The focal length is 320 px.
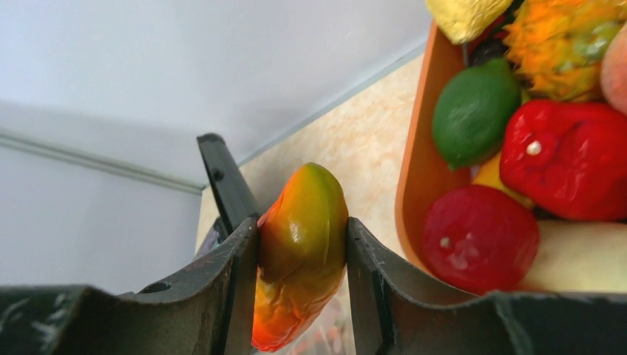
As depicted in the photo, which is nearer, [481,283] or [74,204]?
[481,283]

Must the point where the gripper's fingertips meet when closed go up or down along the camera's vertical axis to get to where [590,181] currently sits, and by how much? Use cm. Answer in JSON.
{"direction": "up", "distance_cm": 1.9}

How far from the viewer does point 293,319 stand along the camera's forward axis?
0.470ft

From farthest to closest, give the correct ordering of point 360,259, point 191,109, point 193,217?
point 193,217
point 191,109
point 360,259

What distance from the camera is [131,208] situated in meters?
0.908

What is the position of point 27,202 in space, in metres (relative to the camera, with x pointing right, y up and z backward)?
(-0.681, -0.054, -0.751)

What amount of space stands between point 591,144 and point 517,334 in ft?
0.651

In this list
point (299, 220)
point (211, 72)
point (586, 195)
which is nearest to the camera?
point (299, 220)

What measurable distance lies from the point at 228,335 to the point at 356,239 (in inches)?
2.18

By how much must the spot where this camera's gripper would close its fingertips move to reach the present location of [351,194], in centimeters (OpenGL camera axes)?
(6.8, -0.5, -39.4)

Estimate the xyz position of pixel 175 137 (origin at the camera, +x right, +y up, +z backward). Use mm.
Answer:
(-345, 106, -796)

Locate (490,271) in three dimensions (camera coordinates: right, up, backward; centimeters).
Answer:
(10.9, -5.7, -19.6)

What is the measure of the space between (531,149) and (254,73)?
506 mm

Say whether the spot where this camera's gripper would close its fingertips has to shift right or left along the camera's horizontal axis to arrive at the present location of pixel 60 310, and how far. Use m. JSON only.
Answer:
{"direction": "left", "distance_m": 0.022}

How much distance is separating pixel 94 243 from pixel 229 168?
0.545 metres

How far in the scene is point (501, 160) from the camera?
22.5 cm

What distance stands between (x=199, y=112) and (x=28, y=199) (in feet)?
1.546

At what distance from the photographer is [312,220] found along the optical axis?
0.433ft

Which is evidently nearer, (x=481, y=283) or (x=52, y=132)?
(x=481, y=283)

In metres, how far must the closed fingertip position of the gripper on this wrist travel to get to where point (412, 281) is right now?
0.077

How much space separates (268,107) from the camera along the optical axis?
0.698 m

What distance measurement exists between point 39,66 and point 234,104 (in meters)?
0.353

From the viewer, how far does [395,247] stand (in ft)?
1.486

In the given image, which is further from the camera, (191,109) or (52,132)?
(52,132)

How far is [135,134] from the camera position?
77.9cm

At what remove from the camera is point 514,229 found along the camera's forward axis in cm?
19.8

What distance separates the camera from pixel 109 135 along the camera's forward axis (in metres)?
0.782
